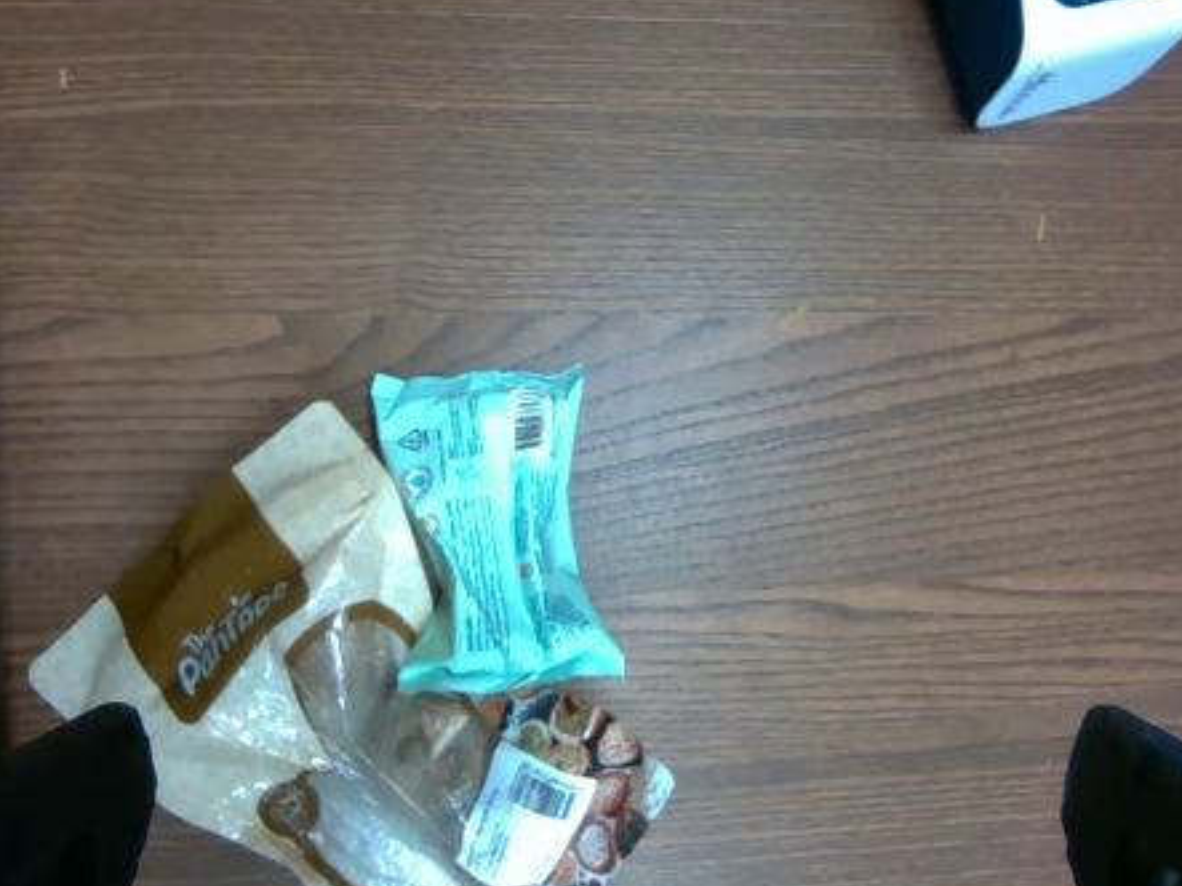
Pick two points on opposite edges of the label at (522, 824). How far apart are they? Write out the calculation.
Physical span: about 3.6 cm
Opposite edges: (475, 804), (568, 844)
Span in the image = sqrt((568 - 475)^2 + (844 - 804)^2) = 101 px
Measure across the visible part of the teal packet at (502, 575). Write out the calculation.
Physical span: about 12.3 cm
Opposite edges: (482, 372), (514, 688)
Span in the image = sqrt((514 - 482)^2 + (688 - 372)^2) = 318 px
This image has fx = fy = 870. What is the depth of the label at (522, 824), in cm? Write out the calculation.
Depth = focal length * physical span / span in the image = 870 * 3.6 / 101 = 31.0 cm
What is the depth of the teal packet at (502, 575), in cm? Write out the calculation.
Depth = focal length * physical span / span in the image = 870 * 12.3 / 318 = 33.7 cm
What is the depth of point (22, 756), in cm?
7.8
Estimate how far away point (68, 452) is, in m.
0.335
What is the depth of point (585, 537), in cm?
36.3
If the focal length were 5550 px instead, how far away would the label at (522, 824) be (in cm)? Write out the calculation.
Depth = focal length * physical span / span in the image = 5550 * 3.6 / 101 = 197.8 cm
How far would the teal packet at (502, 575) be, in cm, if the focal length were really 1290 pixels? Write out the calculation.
Depth = focal length * physical span / span in the image = 1290 * 12.3 / 318 = 49.9 cm
